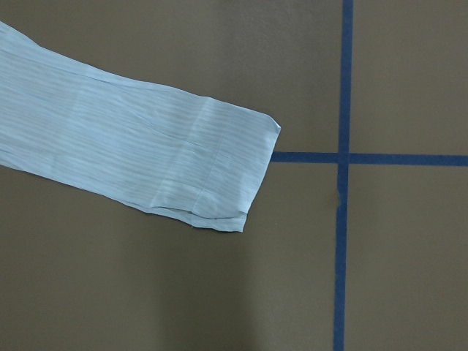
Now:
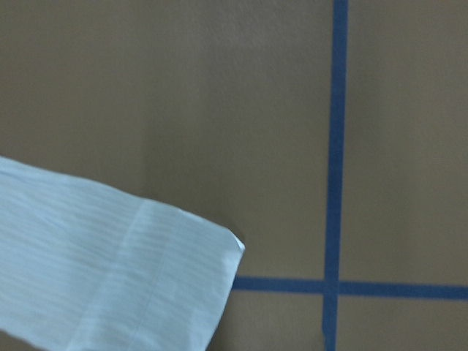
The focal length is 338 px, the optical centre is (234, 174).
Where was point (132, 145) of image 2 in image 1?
[198, 60]
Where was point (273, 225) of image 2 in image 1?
[299, 114]
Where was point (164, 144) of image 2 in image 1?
[221, 59]
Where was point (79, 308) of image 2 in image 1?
[160, 176]
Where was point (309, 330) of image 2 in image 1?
[328, 189]
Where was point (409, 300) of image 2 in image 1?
[401, 166]
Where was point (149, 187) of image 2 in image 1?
[210, 90]
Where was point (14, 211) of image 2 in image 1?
[114, 109]
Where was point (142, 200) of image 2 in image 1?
[206, 98]
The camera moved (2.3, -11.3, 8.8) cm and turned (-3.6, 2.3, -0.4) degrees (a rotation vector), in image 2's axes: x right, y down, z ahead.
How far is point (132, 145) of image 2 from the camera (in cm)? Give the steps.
In image 1: (198, 60)
Lens distortion: small
Corrected for the turn = (198, 60) rotated by (3.6, -2.3, 0.4) degrees = (184, 35)
Shift in y = 35 - 145 = -110 px
Pixels from centre = 35 - 174 = -139 px
Depth = (focal length * move down - pixels from centre * move ahead) / shift = (338 * (-11.3) - (-139) * 8.8) / (-110) = (-3819.4 - (-1223.2)) / (-110) = -2596.2 / (-110) = 23.6 cm
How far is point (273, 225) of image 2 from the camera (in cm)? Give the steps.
In image 1: (299, 114)
Lens distortion: small
Corrected for the turn = (299, 114) rotated by (3.6, -2.3, 0.4) degrees = (286, 93)
Shift in y = 93 - 225 = -132 px
Pixels from centre = 93 - 174 = -81 px
Depth = (focal length * move down - pixels from centre * move ahead) / shift = (338 * (-11.3) - (-81) * 8.8) / (-132) = (-3819.4 - (-712.8)) / (-132) = -3106.6 / (-132) = 23.5 cm
